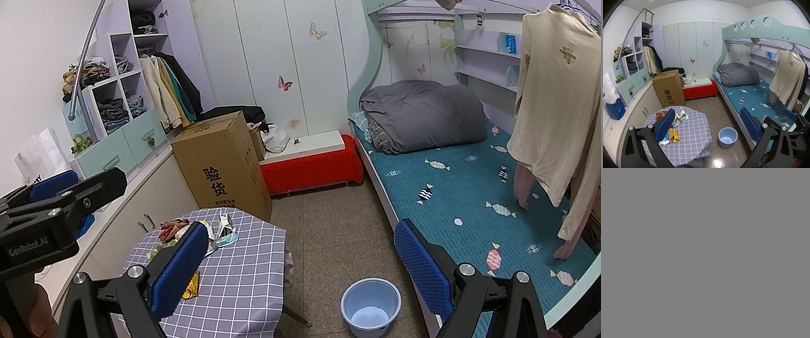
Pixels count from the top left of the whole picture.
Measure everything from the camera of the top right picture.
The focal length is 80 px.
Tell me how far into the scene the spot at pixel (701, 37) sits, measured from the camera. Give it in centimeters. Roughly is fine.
157
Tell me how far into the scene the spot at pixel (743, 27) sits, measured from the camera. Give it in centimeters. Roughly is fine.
89
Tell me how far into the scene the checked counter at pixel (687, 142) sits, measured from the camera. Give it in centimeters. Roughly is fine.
41
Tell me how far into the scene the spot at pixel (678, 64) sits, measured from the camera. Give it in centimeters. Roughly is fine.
176
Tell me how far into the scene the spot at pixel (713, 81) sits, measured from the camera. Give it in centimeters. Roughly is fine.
197
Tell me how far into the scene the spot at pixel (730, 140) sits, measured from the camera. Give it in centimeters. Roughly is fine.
97
